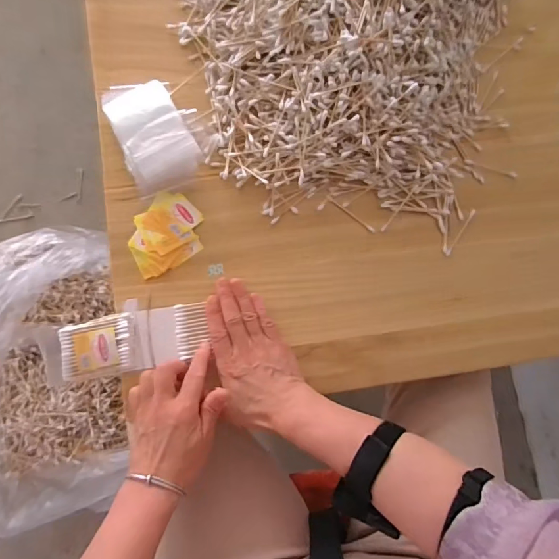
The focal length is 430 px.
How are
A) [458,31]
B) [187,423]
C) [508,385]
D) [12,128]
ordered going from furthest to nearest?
[12,128], [508,385], [458,31], [187,423]

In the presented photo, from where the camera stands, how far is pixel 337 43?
45.8 centimetres

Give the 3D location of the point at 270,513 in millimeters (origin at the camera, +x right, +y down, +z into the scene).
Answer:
(-9, 247, 451)

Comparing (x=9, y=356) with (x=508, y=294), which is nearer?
(x=508, y=294)

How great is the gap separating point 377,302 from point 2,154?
0.90m

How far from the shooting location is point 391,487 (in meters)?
0.35

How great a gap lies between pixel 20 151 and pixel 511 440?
3.971 ft

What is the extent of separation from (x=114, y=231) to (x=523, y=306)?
459 millimetres

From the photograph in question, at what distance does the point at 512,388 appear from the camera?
0.84 m

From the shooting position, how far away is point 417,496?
1.090ft

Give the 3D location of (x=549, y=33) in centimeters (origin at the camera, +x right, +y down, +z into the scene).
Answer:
(33.9, -30.8, 53.6)

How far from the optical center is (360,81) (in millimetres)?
452

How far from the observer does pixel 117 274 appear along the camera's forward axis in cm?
45.6

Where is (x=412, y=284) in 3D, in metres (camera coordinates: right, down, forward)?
(0.151, 0.006, 0.484)

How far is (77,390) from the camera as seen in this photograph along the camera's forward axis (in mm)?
757

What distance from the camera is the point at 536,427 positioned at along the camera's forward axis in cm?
79.3

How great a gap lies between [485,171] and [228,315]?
345 millimetres

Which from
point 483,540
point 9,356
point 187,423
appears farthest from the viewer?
point 9,356

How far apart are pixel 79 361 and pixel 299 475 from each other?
0.29 metres

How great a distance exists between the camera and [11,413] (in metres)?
0.74

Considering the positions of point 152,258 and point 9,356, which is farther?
point 9,356

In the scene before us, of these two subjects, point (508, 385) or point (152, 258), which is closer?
point (152, 258)

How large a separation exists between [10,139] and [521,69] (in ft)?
3.24
